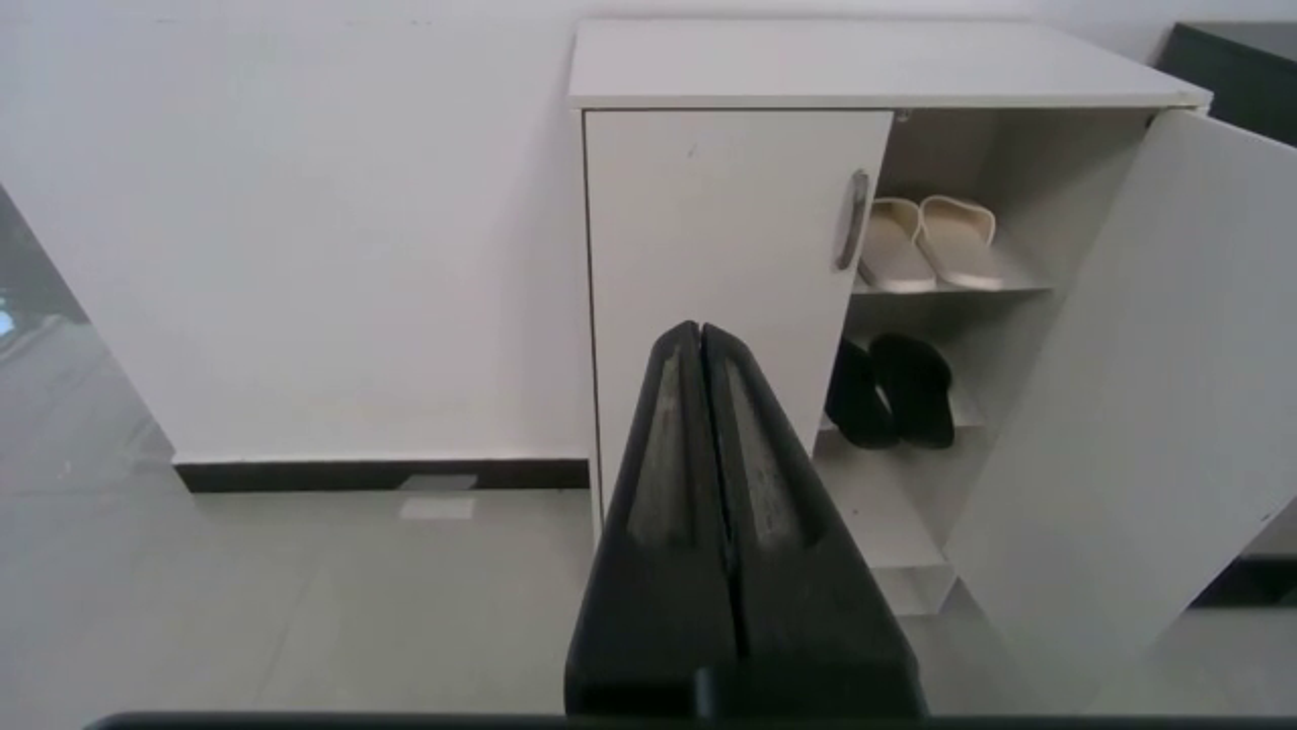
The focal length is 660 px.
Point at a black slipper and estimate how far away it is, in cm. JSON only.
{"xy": [912, 372], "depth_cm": 85.0}
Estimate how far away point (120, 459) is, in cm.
116.5
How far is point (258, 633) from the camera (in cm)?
92.4
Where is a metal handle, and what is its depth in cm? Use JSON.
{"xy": [858, 175], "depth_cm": 51.5}
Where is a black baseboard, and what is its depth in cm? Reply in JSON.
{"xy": [501, 473], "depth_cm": 111.1}
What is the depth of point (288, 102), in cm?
73.0
